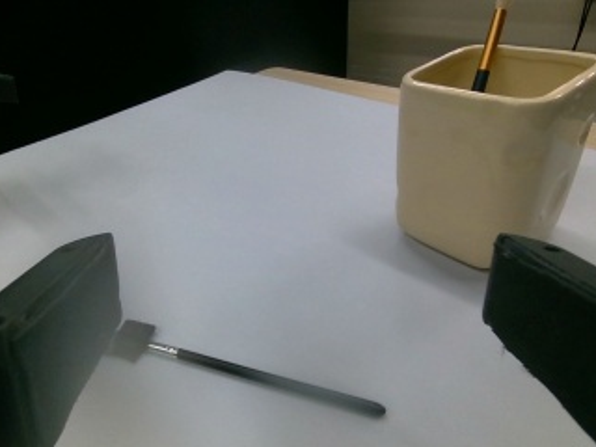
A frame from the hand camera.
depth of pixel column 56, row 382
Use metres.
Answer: 0.063 metres.
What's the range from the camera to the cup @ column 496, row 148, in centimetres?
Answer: 20.5 centimetres.
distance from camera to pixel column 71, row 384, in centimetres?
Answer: 6.8 centimetres.
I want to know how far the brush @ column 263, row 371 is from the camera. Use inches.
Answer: 8.4 inches.
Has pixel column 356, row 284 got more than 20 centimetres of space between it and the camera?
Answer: Yes.
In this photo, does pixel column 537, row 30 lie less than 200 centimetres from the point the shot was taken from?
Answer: Yes.
